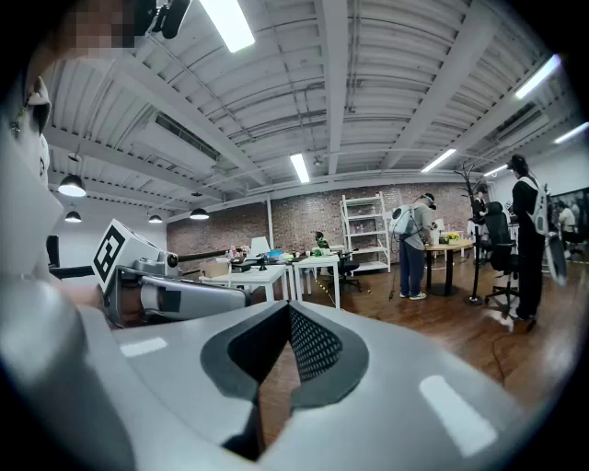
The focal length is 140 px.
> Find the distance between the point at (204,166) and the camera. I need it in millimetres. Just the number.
2343
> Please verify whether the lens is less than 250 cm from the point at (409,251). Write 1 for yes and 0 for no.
1
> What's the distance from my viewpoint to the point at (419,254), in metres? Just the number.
1.45
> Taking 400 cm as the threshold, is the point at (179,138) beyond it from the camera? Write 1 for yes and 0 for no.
0
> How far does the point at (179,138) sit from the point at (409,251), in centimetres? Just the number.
367
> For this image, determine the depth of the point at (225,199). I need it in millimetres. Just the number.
4692
